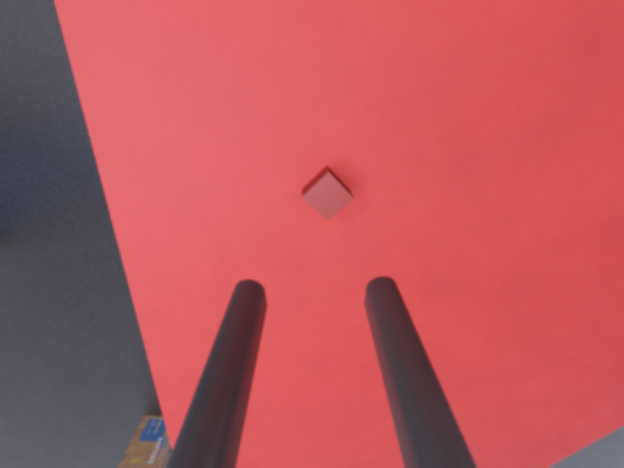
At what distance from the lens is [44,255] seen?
47.44 inches

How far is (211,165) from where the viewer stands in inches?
7.05

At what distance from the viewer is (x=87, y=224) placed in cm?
112.3

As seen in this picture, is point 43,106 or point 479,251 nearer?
point 479,251

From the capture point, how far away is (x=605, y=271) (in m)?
0.238

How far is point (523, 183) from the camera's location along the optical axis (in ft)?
0.625

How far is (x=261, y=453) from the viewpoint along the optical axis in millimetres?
450

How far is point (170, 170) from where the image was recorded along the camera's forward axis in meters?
0.180

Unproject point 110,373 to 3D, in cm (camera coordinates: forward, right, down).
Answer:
(172.7, -141.2, 97.7)

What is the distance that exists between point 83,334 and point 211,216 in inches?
77.24

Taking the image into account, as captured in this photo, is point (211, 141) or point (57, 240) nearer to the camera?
point (211, 141)

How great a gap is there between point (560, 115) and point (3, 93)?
1473mm

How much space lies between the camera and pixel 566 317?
27.2 centimetres

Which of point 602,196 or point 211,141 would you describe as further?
point 602,196

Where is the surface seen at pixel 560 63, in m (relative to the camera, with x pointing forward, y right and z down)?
(0.151, 0.152, -0.104)

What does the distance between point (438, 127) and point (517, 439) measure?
583 millimetres

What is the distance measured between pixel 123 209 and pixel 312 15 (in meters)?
0.190

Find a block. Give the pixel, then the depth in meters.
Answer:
[327, 194], 0.174 meters
